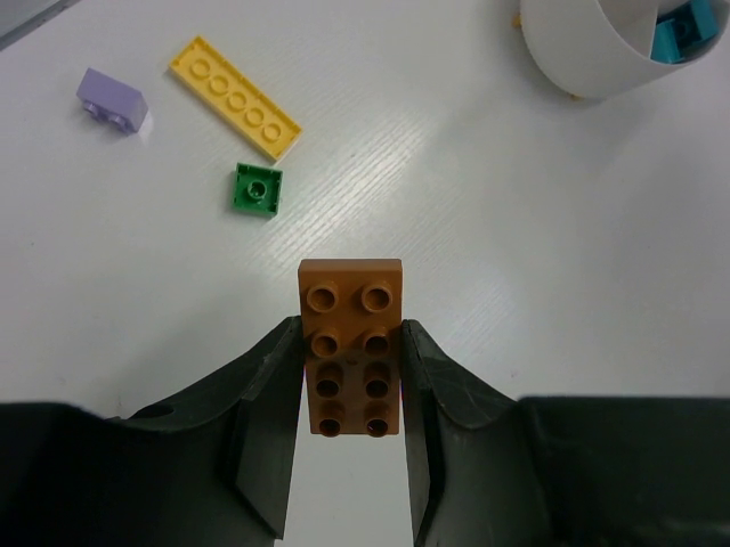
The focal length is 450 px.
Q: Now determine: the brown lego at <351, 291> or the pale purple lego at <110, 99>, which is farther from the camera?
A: pale purple lego
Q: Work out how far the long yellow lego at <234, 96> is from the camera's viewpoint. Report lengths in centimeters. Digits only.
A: 31.8
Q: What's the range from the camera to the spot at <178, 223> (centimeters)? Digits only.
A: 31.2
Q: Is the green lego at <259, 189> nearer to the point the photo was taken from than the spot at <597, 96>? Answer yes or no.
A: Yes
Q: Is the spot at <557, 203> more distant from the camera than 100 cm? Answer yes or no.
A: No
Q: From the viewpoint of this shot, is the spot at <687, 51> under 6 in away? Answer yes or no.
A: No
